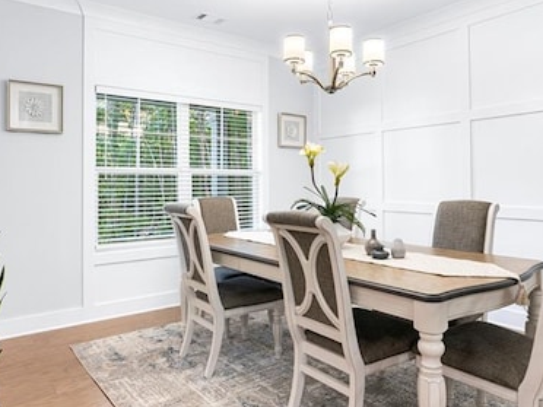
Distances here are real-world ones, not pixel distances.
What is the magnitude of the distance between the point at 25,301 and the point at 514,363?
3.33 m

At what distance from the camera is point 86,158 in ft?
12.0

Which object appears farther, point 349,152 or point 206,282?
point 349,152

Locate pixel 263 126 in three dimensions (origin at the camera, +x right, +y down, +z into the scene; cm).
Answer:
(-9, -87, 476)

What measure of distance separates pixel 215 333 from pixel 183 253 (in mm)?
578

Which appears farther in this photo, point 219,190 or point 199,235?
point 219,190

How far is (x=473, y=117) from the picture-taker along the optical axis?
11.9 feet

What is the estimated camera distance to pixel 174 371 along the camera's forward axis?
2685 mm

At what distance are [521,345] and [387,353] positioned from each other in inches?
20.7

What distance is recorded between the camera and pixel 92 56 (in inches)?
144

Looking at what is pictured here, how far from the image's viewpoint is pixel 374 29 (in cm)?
428

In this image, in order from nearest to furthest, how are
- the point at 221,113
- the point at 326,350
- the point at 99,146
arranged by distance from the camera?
the point at 326,350 → the point at 99,146 → the point at 221,113

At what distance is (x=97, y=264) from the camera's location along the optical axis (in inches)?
147

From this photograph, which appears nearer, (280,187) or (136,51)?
(136,51)

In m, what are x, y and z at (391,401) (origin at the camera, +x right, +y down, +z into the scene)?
(0.63, 1.04, 2.29)

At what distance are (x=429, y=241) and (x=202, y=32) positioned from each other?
2.98 meters

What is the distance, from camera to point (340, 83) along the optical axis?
281 centimetres

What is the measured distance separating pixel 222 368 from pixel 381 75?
10.6ft

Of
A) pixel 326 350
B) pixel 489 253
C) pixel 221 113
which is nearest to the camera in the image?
pixel 326 350

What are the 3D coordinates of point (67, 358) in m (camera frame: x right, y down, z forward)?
(-1.35, 1.03, 2.92)

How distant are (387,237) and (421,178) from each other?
702mm

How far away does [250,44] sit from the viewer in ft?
14.9

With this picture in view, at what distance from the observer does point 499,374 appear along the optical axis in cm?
159
